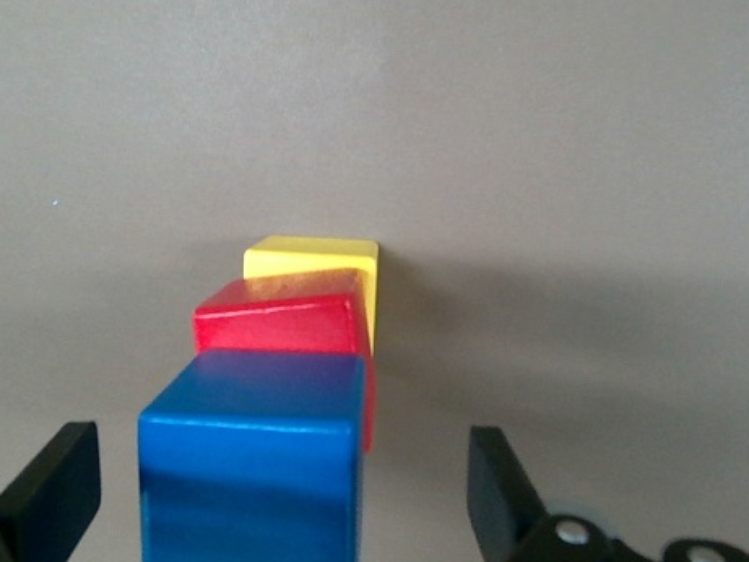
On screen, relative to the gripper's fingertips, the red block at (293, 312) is higher.
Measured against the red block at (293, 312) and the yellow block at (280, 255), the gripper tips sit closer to the red block.
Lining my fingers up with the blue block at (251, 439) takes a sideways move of 7 millimetres left.
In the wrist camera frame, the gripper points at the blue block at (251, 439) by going up.
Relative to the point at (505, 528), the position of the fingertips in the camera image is higher.
